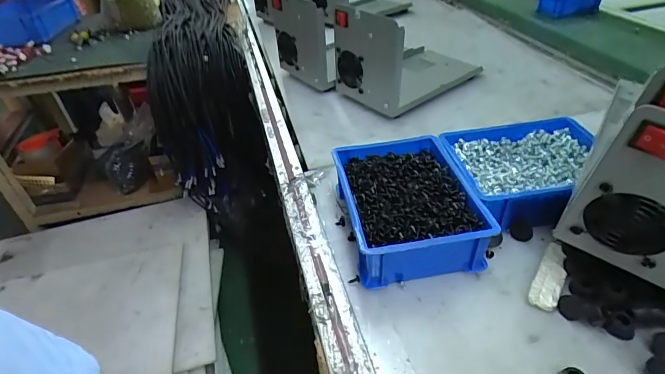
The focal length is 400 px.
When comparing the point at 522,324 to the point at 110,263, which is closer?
the point at 522,324

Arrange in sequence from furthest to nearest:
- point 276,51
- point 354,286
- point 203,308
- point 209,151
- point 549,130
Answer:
point 209,151
point 203,308
point 276,51
point 549,130
point 354,286

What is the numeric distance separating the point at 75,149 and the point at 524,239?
1.346m

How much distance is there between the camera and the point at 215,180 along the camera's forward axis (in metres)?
1.104

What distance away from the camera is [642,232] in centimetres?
33.9

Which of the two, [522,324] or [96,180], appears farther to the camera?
[96,180]

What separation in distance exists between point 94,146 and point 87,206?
1.008ft

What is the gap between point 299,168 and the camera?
2.012 ft

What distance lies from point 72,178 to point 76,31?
43.7 cm

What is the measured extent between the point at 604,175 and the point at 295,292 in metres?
0.989

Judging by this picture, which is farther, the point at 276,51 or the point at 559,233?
the point at 276,51

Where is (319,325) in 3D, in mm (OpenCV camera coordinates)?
(-13, 139, 403)

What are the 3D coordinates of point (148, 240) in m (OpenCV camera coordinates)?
(-0.515, 0.150, 1.123)

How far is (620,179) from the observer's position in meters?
0.327

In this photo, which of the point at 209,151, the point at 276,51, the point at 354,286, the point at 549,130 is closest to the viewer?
the point at 354,286

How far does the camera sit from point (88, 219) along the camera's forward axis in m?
1.202

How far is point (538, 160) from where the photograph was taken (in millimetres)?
525

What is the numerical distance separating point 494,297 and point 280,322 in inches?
35.38

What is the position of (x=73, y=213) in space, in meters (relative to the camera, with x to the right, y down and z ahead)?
(-0.782, 0.081, 1.212)

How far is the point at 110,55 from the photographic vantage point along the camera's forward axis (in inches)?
40.46

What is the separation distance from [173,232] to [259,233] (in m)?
0.252

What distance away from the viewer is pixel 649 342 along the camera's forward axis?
0.367 metres

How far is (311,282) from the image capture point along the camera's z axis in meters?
0.444
